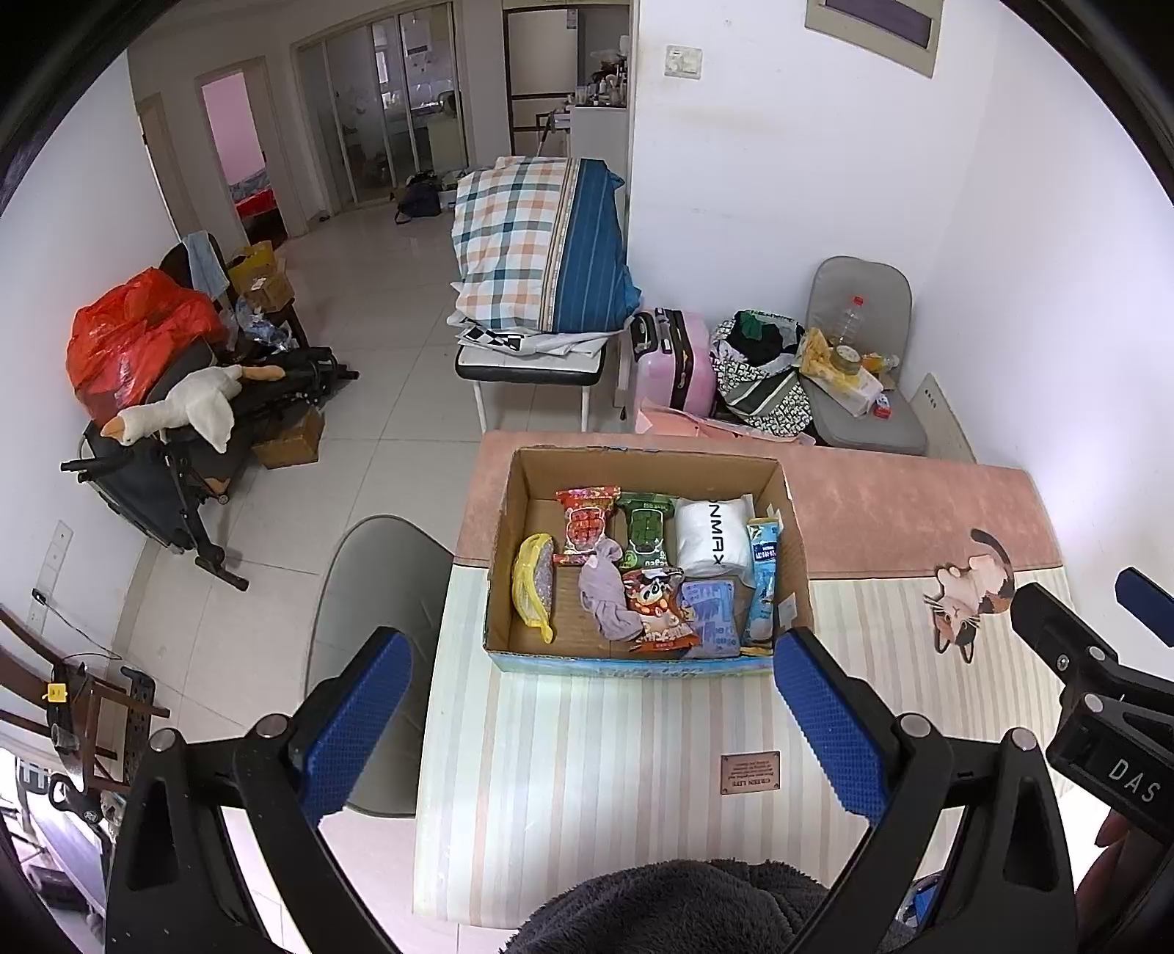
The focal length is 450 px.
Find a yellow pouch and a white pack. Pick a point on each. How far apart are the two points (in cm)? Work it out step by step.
Yellow pouch: pixel (535, 583), depth ≈ 51.0 cm
White pack: pixel (709, 539), depth ≈ 52.2 cm
Gap in the image plane ≈ 21.1 cm
Depth gap = 52.2 − 51.0 = 1.2 cm
Total distance = √(gap in the image plane² + depth gap²) = √(21.1² + 1.2²) = 21.1 cm
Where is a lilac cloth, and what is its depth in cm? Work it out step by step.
Position in the image: (604, 595)
Opposite edges: (593, 549), (622, 641)
Size in pixels = √((622 − 593)² + (641 − 549)²) = 96 px
Real size ≈ 11.1 cm
Distance = focal length × real size / size in pixels = 450 × 11.1 / 96 = 52.0 cm
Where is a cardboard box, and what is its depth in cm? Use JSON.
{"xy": [517, 505], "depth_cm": 56.2}
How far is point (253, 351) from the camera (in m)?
1.430
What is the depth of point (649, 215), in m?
1.075
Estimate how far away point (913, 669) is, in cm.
48.0
